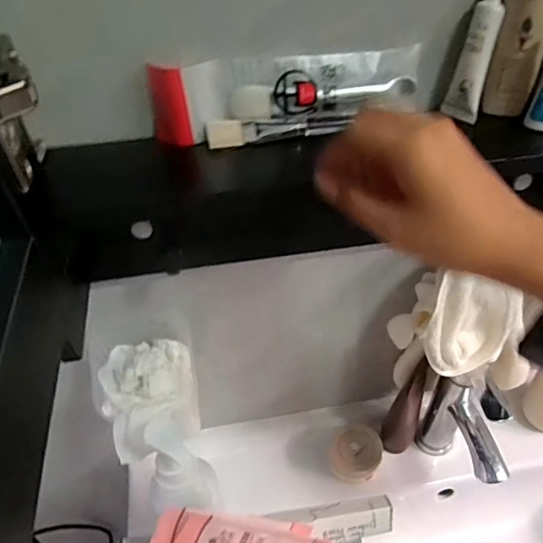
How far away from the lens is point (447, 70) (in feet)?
1.280

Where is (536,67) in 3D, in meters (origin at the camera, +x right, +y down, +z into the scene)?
(0.191, -0.143, 0.374)

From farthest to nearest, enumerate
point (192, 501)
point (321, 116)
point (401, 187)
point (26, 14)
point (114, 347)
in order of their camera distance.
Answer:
point (114, 347) → point (192, 501) → point (321, 116) → point (26, 14) → point (401, 187)

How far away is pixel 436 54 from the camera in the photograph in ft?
1.277

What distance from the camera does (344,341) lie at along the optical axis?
59.4 centimetres

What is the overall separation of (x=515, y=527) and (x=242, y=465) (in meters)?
0.400

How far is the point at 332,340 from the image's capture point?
1.949 feet

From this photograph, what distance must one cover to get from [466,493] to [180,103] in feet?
2.082

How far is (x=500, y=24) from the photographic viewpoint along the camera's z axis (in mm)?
362

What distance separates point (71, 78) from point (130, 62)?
41 millimetres

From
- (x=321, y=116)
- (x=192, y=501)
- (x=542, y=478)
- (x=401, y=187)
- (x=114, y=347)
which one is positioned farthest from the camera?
(x=542, y=478)

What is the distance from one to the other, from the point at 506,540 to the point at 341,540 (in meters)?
0.512

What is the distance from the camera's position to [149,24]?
35.2 centimetres

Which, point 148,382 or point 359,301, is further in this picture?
point 359,301

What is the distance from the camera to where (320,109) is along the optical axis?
386mm

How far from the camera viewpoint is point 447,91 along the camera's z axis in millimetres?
393

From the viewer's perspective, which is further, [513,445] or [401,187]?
[513,445]

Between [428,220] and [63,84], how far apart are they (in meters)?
0.261

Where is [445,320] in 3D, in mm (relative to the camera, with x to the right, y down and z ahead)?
(167, 48, 469)

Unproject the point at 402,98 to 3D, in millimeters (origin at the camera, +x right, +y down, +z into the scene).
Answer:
(97, -123, 388)

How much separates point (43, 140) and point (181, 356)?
0.227 m

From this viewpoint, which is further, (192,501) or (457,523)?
(457,523)

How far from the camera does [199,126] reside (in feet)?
1.248
